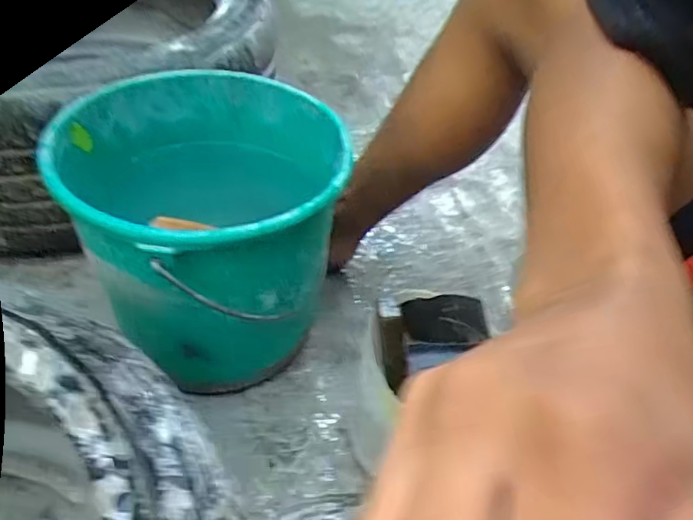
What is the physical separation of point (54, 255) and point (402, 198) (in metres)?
0.455

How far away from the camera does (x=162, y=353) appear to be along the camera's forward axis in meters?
0.552

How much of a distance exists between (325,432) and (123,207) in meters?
0.325

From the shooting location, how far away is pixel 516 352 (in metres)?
0.144

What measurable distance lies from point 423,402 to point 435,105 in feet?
1.535

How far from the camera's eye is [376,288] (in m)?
0.762

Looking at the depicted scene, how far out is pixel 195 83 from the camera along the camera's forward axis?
1.993 ft

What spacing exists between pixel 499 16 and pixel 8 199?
0.570m

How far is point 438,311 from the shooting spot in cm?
56.2

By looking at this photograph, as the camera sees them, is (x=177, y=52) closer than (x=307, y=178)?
No

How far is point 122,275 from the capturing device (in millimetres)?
483

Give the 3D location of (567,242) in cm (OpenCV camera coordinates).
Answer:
(8.5, -0.7, 21.2)

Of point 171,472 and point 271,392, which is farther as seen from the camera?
point 271,392

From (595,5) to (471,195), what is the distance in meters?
0.650

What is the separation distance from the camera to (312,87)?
1.130m

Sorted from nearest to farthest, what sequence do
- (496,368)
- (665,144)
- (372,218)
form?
1. (496,368)
2. (665,144)
3. (372,218)

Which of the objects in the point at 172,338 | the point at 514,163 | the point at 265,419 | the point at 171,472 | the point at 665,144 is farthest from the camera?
the point at 514,163

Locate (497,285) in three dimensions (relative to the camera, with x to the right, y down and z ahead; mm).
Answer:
(214, 37, 787)

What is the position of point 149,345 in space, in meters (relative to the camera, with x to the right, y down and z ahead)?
(-0.193, 0.084, 0.543)

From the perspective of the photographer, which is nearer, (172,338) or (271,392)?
(172,338)

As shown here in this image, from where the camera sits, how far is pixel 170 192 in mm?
622

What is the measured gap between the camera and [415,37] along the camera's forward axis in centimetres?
137.4

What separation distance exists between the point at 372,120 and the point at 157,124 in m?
0.589
